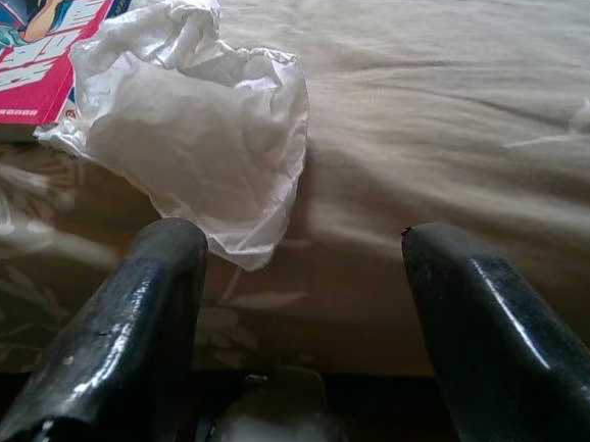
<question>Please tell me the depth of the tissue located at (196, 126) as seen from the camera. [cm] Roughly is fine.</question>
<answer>Estimated at 19 centimetres.</answer>
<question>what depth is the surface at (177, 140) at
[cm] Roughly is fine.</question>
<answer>19 centimetres from the camera.</answer>
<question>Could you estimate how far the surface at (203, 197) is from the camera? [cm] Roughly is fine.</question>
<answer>I'd say 19 centimetres.</answer>
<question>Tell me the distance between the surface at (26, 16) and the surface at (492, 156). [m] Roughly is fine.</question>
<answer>approx 0.28 metres</answer>
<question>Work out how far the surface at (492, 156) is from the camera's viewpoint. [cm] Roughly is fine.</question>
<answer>19 centimetres, roughly.</answer>
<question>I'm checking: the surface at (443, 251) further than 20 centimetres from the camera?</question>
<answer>No.</answer>
